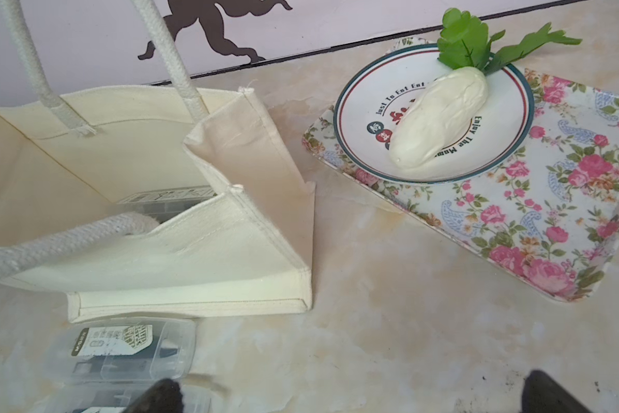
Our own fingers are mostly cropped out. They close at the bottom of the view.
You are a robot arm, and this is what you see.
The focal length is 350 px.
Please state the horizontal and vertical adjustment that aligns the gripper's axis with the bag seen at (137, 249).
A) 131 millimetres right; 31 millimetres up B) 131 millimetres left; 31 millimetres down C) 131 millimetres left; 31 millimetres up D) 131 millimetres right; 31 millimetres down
B
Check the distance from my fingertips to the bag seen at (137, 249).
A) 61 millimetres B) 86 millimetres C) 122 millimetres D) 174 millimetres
D
